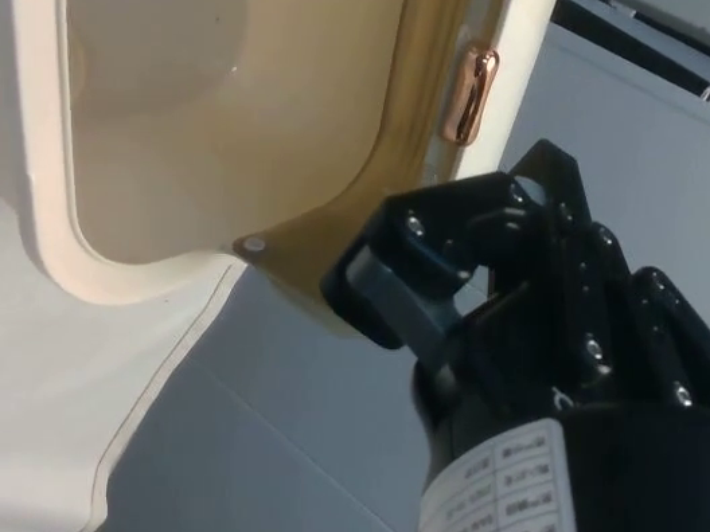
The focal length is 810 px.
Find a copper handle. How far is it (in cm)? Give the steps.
Position in the image: (471, 94)
Endpoints: (453, 143), (484, 47)
Span in pixels = √((484 - 453)² + (143 - 47)²) = 101 px
True span ≈ 4.1 cm
Depth = focal length × true span / span in pixels = 810 × 4.1 / 101 = 32.9 cm
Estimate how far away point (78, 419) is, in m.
0.68
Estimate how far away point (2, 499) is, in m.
0.66
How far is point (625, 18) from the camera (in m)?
1.27
